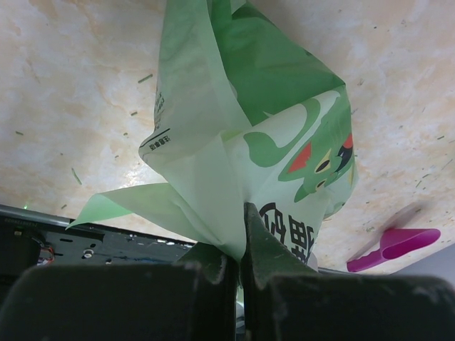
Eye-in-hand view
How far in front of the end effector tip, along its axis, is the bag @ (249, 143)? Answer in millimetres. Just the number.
16
